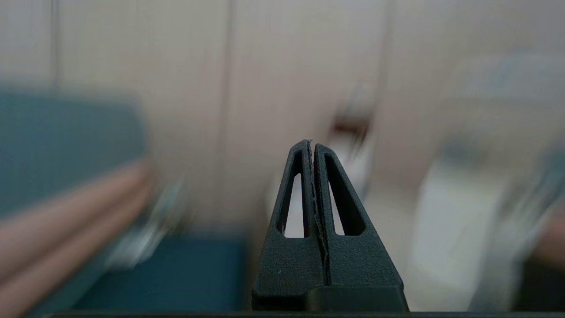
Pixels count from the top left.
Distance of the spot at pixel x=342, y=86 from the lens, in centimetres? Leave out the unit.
168.6
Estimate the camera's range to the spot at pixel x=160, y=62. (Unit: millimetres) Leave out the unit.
1552
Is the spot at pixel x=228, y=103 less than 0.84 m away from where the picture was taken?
nope
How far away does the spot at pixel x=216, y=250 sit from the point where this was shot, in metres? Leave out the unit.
1.550
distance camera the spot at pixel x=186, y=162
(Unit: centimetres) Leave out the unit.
165.1
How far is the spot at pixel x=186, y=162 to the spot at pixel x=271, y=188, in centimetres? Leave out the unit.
50.9
